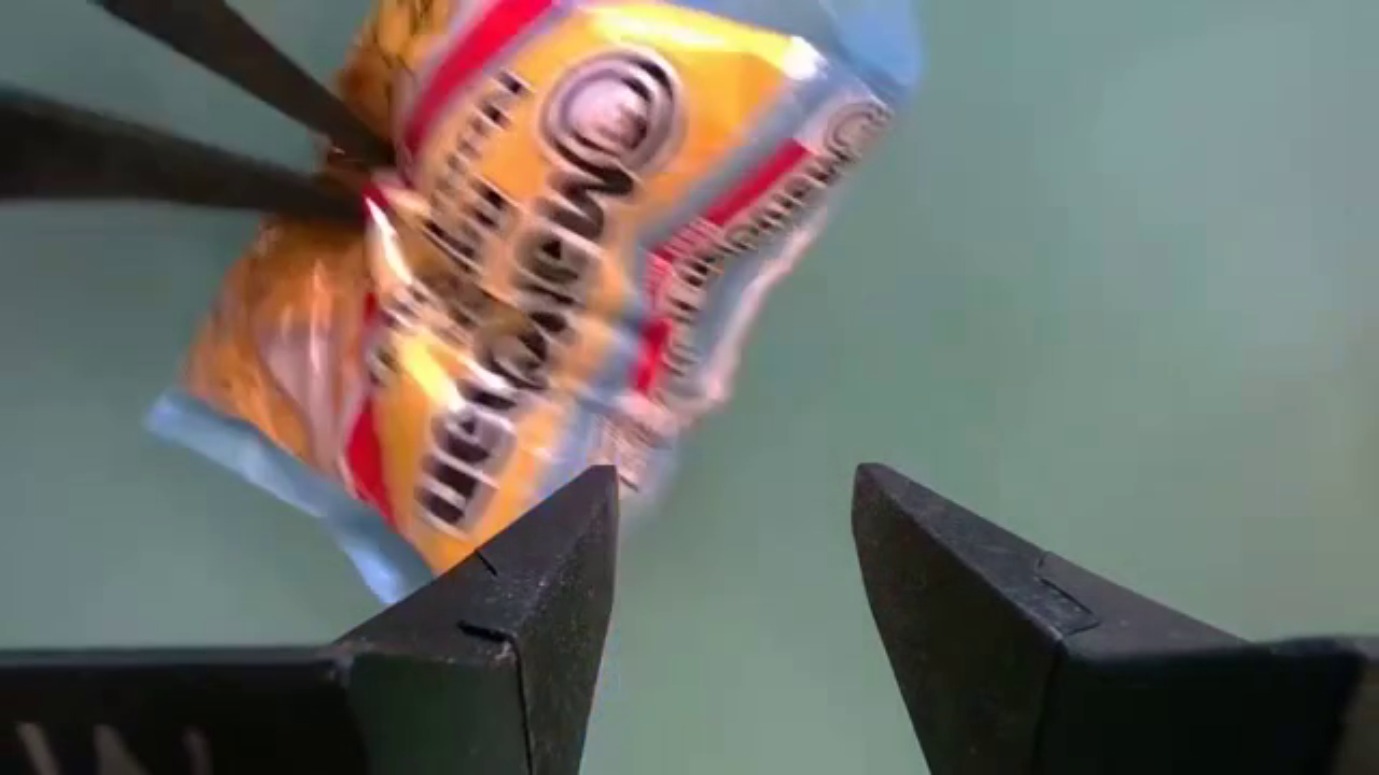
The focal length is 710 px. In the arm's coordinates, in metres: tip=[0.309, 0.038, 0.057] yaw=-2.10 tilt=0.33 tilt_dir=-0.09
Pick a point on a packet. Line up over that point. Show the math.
Packet: pixel (539, 280)
Where the gripper would land: (766, 446)
Gap right in the picture ≈ -0.044 m
Gap up in the picture ≈ 0.038 m
Picture right, in the arm's axes = (cos(yaw), sin(yaw)) = (cos(-2.10), sin(-2.10)) = (-0.505, -0.863)
Picture up, in the arm's axes = (-sin(yaw), cos(yaw)) = (0.863, -0.505)
Move = gap right × picture right + gap up × picture up = -0.044 × (-0.505, -0.863) + 0.038 × (0.863, -0.505) = (0.055, 0.019) m
Goal = tip + move = (0.309, 0.038) + (0.055, 0.019) = (0.364, 0.057) m
Distance to move = √(0.055² + 0.019²) = 0.058 m
Lined up already (within 0.02 m)? 0.058 ≥ 0.02, so no
